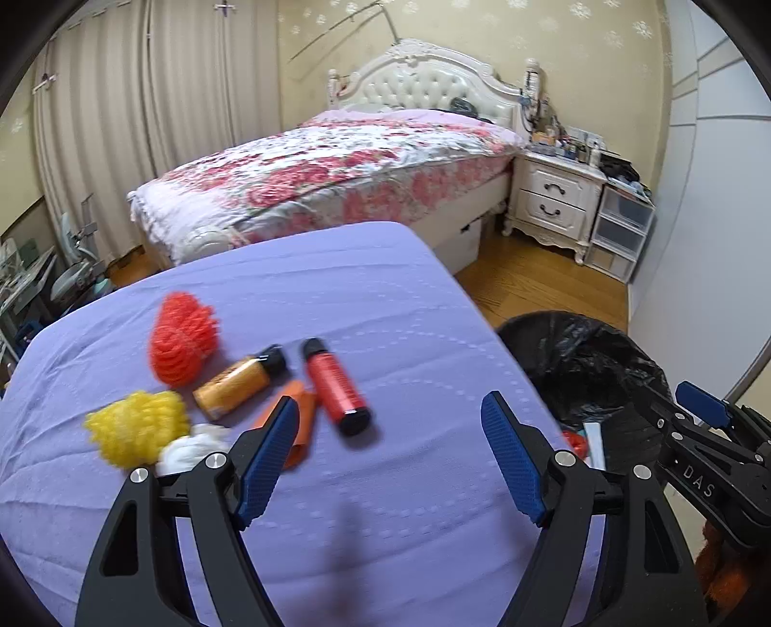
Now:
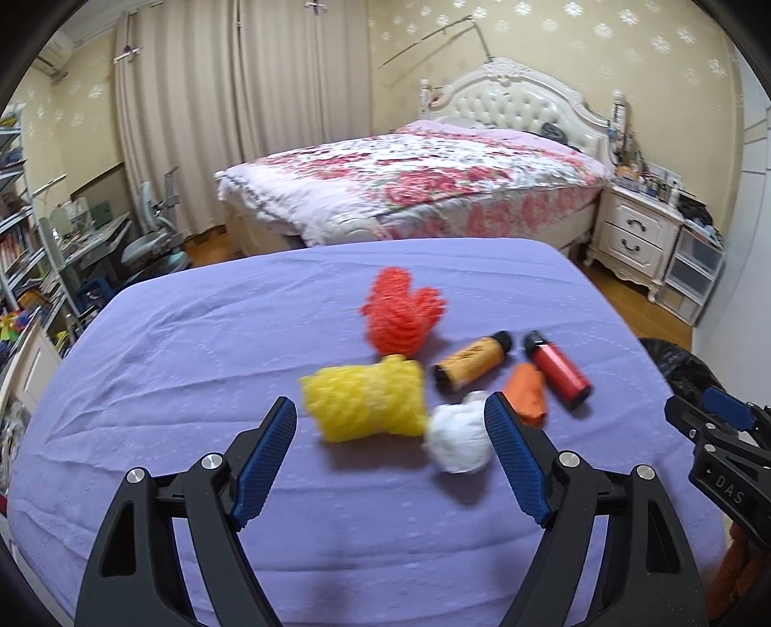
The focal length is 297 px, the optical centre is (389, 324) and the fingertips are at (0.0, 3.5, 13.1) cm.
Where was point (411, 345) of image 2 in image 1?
[179, 373]
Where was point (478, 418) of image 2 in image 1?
[186, 455]
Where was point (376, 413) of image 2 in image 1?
[130, 445]
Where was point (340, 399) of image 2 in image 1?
[104, 433]
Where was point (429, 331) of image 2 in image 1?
[207, 354]
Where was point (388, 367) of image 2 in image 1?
[140, 401]
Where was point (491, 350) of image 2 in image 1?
[248, 371]
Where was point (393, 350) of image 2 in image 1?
[165, 380]
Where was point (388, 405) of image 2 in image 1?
[139, 438]
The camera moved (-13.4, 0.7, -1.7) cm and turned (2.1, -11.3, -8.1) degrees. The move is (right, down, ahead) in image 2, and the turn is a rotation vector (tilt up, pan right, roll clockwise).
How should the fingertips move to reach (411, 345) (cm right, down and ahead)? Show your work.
Match in image 1: (179, 373)
Lens distortion: too large to triangulate
Depth ≈ 21.4 cm
Right of the camera = (x - centre x) × depth / focal length = (411 - 389) × 21.4 / 297 = 1.6 cm
Down from the camera = (y - centre y) × depth / focal length = (345 - 324) × 21.4 / 297 = 1.5 cm
From the fingertips = (right, down, depth) - fingertips = (1.6, 1.5, 21.4) - (0.0, 3.5, 13.1) = (1.6, -2.0, 8.3) cm
Would the fingertips close on that exact spot? no
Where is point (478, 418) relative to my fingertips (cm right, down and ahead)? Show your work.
Match in image 1: (186, 455)
Lens distortion: too large to triangulate
Depth ≈ 14.6 cm
Right of the camera ≈ 4.7 cm
Down from the camera ≈ 5.0 cm
From the fingertips = (right, down, depth) - fingertips = (4.7, 5.0, 14.6) - (0.0, 3.5, 13.1) = (4.7, 1.5, 1.5) cm
Would the fingertips close on that exact spot? no
